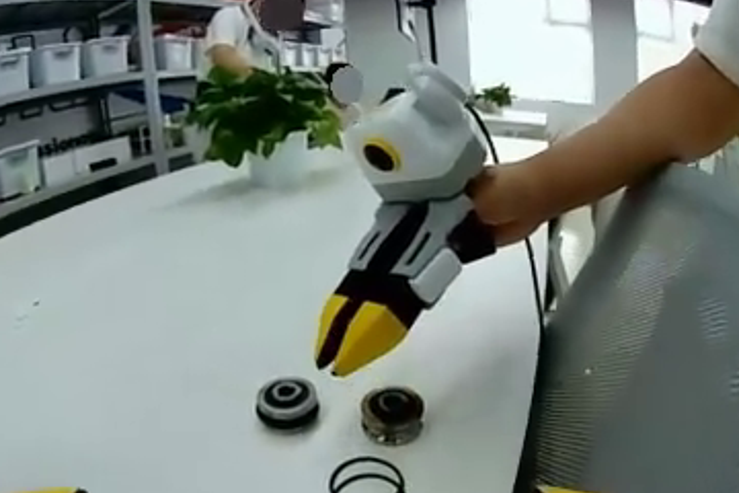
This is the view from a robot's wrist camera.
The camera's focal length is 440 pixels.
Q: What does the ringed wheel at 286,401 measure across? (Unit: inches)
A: Maybe 1.7 inches.
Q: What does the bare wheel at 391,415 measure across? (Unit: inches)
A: Maybe 1.6 inches.
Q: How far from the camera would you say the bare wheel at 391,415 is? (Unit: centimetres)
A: 26.9 centimetres, roughly.
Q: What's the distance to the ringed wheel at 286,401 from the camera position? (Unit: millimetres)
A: Roughly 289 millimetres.
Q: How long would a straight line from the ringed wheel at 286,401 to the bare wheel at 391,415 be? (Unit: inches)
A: Best guess: 2.8 inches.
